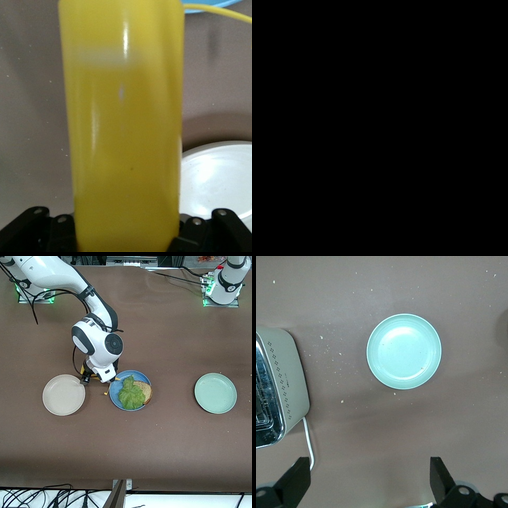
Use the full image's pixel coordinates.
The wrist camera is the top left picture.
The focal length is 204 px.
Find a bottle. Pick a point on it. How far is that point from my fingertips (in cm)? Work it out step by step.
Where the fingertips would meet: at (133, 200), depth ≈ 16.4 cm
Bottle: at (122, 120), depth ≈ 7.2 cm
Forward = object depth - fingertip depth = 7.2 - 16.4 = -9.2 cm
Right of the fingertips ≈ 0.2 cm
Down from the fingertips ≈ -6.2 cm
Distance = sqrt(forward^2 + right^2 + down^2) = sqrt((-9.2)^2 + 0.2^2 + (-6.2)^2) = 11.1 cm
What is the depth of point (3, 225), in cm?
30.9
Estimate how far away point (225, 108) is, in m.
0.20
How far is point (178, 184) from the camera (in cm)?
9.1
